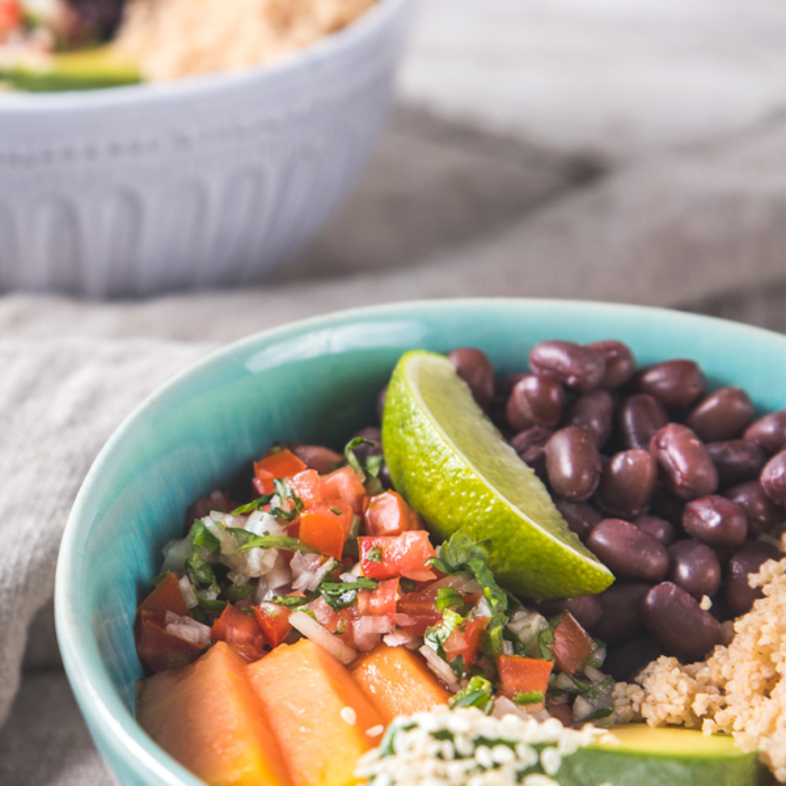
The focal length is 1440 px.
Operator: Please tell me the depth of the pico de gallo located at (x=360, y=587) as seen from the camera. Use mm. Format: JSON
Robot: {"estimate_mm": 255}
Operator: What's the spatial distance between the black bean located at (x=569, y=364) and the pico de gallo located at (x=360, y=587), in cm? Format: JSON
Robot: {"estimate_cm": 6.2}
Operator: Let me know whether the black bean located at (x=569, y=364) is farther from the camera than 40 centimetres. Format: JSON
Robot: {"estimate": false}
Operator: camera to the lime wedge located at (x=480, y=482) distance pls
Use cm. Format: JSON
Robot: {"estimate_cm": 25.9}
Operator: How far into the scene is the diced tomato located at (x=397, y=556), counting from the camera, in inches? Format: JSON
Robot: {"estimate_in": 10.2}
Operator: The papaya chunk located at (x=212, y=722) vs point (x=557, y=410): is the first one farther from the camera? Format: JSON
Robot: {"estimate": false}
